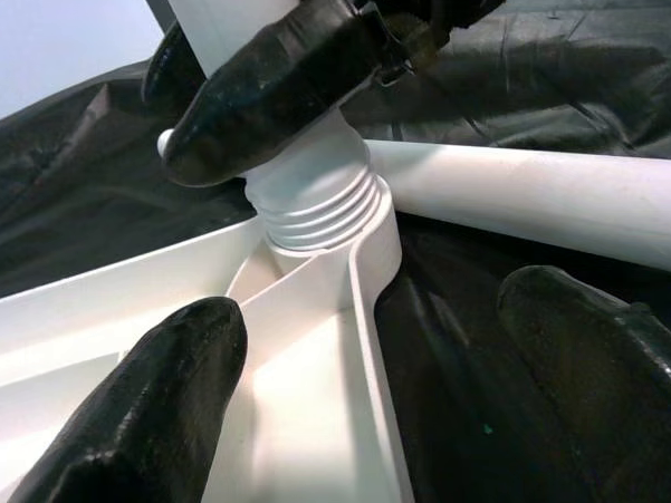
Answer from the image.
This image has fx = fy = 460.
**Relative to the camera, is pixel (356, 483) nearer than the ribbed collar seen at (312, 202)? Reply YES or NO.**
YES.

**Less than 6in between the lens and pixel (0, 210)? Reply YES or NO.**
NO.

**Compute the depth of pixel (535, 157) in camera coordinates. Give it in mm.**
Close to 165mm.

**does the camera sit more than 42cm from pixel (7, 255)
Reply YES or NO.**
NO.

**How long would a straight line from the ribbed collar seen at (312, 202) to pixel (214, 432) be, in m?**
Estimated: 0.091m.

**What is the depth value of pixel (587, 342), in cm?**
7.7cm or so.

